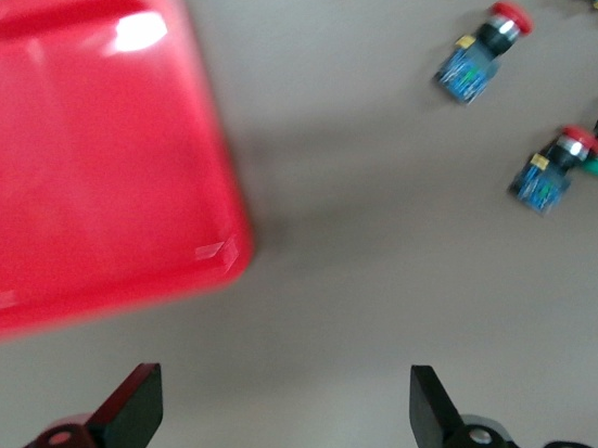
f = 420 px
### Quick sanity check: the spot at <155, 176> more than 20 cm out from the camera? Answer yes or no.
Yes.

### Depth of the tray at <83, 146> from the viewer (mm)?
Around 367 mm.

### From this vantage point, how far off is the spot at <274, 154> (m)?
Around 0.380 m.

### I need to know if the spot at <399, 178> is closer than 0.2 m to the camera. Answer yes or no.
No.

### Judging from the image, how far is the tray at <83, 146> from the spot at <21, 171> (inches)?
Around 2.4 in.

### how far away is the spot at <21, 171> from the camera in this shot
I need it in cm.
Around 37.3 cm.

